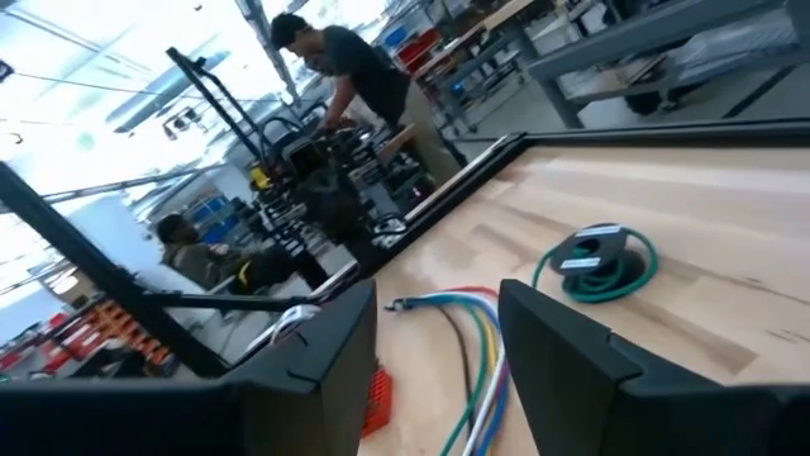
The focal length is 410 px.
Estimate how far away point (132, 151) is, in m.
4.852
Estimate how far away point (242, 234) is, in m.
4.645
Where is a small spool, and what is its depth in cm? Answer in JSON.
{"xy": [600, 266], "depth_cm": 32.6}
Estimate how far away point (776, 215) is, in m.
0.294
